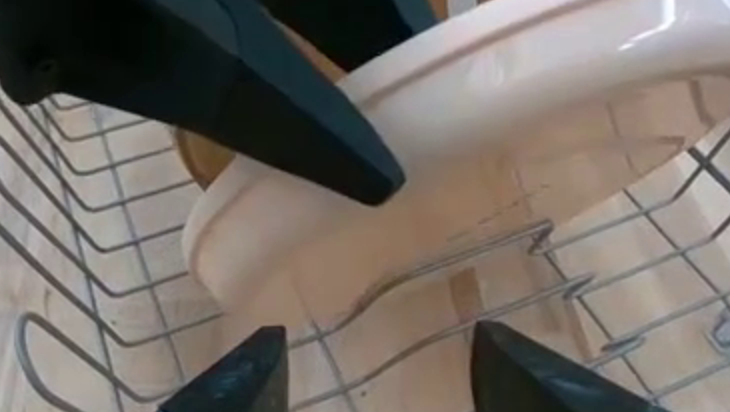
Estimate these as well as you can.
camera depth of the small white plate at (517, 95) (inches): 5.0
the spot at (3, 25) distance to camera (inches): 4.4
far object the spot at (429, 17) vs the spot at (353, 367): spot at (353, 367)
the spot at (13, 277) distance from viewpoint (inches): 12.4
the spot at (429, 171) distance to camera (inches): 5.2
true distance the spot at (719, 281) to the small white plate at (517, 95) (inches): 10.4
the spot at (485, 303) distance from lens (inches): 12.7
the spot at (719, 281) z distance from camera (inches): 13.3
